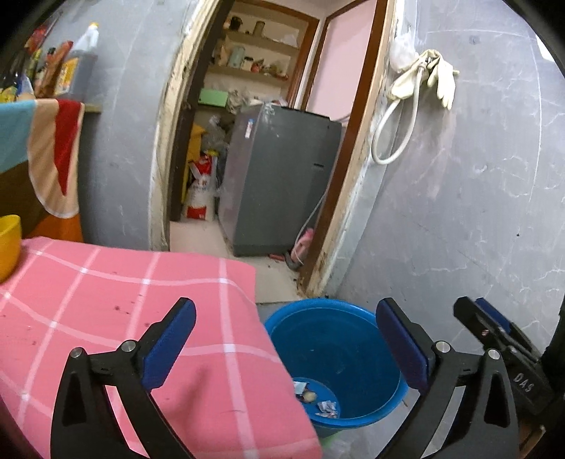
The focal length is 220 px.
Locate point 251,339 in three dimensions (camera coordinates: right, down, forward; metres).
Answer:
(-0.032, 0.103, 0.201)

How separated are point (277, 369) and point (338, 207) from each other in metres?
0.79

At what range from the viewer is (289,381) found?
180 millimetres

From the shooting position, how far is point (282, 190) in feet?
3.74

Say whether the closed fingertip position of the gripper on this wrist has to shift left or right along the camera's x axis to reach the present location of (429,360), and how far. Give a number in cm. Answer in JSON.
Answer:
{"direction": "right", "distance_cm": 5.4}

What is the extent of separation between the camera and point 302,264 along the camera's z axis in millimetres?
1216

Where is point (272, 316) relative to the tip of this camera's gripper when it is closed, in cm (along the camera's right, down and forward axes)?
(-1.9, 10.3, 23.1)

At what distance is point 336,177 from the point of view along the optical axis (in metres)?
0.90

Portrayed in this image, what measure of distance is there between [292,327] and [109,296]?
332 mm

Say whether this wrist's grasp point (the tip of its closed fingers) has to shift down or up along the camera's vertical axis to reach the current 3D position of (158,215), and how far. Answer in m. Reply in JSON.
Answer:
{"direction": "up", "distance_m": 0.109}

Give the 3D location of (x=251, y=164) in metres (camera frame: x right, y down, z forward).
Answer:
(-0.156, -0.358, 0.999)

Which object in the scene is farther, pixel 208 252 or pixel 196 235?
pixel 196 235

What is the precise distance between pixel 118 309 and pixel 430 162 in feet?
2.94

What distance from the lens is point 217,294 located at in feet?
0.80

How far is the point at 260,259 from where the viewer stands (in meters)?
1.29

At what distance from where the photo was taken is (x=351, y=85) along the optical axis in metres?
1.02

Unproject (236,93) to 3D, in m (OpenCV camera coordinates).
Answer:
(-0.405, -1.239, 1.522)

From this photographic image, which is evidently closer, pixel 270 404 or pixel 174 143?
pixel 270 404

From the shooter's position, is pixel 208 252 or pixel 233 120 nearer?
pixel 208 252

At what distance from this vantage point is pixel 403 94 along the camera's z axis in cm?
54.0

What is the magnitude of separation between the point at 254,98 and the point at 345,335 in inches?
75.73

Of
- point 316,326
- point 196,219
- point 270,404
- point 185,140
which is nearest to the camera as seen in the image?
point 270,404

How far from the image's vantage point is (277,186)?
111.3cm

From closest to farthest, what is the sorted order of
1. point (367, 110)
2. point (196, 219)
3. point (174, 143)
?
1. point (174, 143)
2. point (367, 110)
3. point (196, 219)

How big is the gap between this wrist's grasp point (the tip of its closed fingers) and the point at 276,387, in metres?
0.10

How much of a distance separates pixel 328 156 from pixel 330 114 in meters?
0.38

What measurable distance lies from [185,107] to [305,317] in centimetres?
136.7
